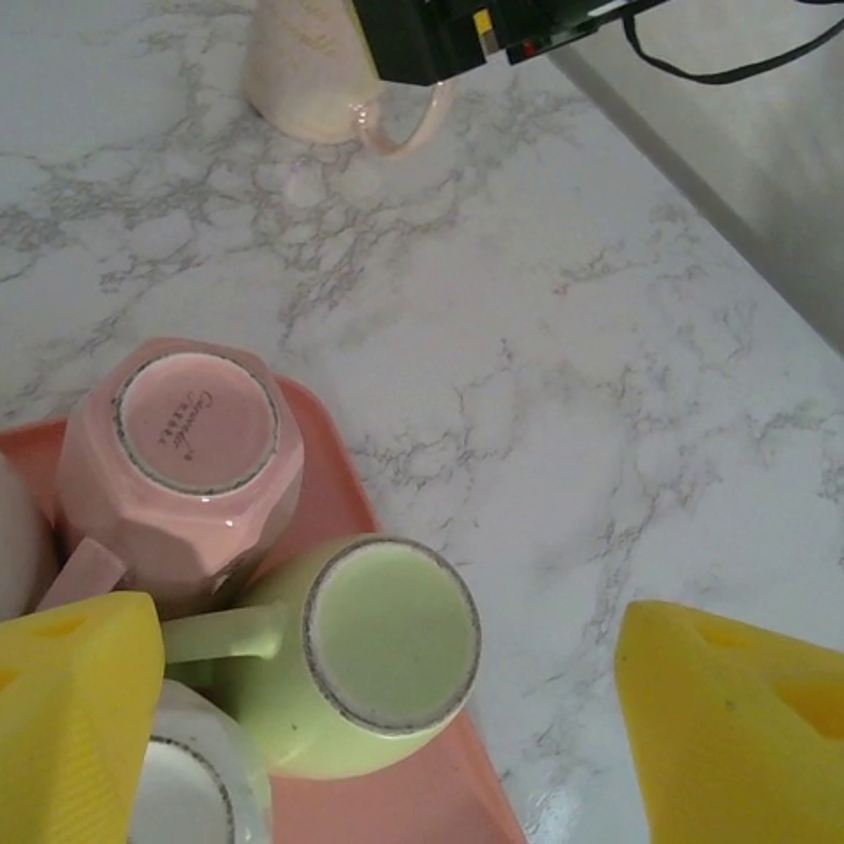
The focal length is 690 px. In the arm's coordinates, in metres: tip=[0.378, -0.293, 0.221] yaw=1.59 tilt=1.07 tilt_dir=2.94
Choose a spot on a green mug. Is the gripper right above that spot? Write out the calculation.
Green mug: pixel (357, 637)
Spot straight below the gripper: (240, 711)
Gap right in the picture ≈ 0.029 m
Gap up in the picture ≈ 0.021 m
Picture right, in the arm's axes = (cos(yaw), sin(yaw)) = (cos(1.59), sin(1.59)) = (-0.019, 1.000)
Picture up, in the arm's axes = (-sin(yaw), cos(yaw)) = (-1.000, -0.019)
Move = gap right × picture right + gap up × picture up = 0.029 × (-0.019, 1.000) + 0.021 × (-1.000, -0.019) = (-0.022, 0.029) m
New position = tip + move = (0.378, -0.293) + (-0.022, 0.029) = (0.356, -0.264) m
Distance to move = √((-0.022)² + 0.029²) = 0.036 m
Lined up (within 0.02 m)? 0.036 ≥ 0.02, so no
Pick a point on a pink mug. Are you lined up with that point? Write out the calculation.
Pink mug: pixel (181, 461)
Spot straight below the gripper: (240, 711)
Gap right in the picture ≈ -0.027 m
Gap up in the picture ≈ 0.063 m
Picture right, in the arm's axes = (cos(yaw), sin(yaw)) = (cos(1.59), sin(1.59)) = (-0.019, 1.000)
Picture up, in the arm's axes = (-sin(yaw), cos(yaw)) = (-1.000, -0.019)
Move = gap right × picture right + gap up × picture up = -0.027 × (-0.019, 1.000) + 0.063 × (-1.000, -0.019) = (-0.062, -0.028) m
New position = tip + move = (0.378, -0.293) + (-0.062, -0.028) = (0.316, -0.321) m
Distance to move = √((-0.062)² + (-0.028)²) = 0.068 m
Lined up (within 0.02 m)? 0.068 ≥ 0.02, so no
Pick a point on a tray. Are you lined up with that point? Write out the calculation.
Tray: pixel (443, 795)
Spot straight below the gripper: (240, 711)
Gap right in the picture ≈ 0.106 m
Gap up in the picture ≈ -0.018 m
Picture right, in the arm's axes = (cos(yaw), sin(yaw)) = (cos(1.59), sin(1.59)) = (-0.019, 1.000)
Picture up, in the arm's axes = (-sin(yaw), cos(yaw)) = (-1.000, -0.019)
Move = gap right × picture right + gap up × picture up = 0.106 × (-0.019, 1.000) + (-0.018) × (-1.000, -0.019) = (0.016, 0.106) m
New position = tip + move = (0.378, -0.293) + (0.016, 0.106) = (0.394, -0.187) m
Distance to move = √(0.016² + 0.106²) = 0.107 m
Lined up (within 0.02 m)? 0.107 ≥ 0.02, so no
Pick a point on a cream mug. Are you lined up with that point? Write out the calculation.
Cream mug: pixel (313, 83)
Spot straight below the gripper: (240, 711)
Gap right in the picture ≈ 0.010 m
Gap up in the picture ≈ 0.332 m
Picture right, in the arm's axes = (cos(yaw), sin(yaw)) = (cos(1.59), sin(1.59)) = (-0.019, 1.000)
Picture up, in the arm's axes = (-sin(yaw), cos(yaw)) = (-1.000, -0.019)
Move = gap right × picture right + gap up × picture up = 0.010 × (-0.019, 1.000) + 0.332 × (-1.000, -0.019) = (-0.332, 0.004) m
New position = tip + move = (0.378, -0.293) + (-0.332, 0.004) = (0.046, -0.289) m
Distance to move = √((-0.332)² + 0.004²) = 0.332 m
Lined up (within 0.02 m)? 0.332 ≥ 0.02, so no
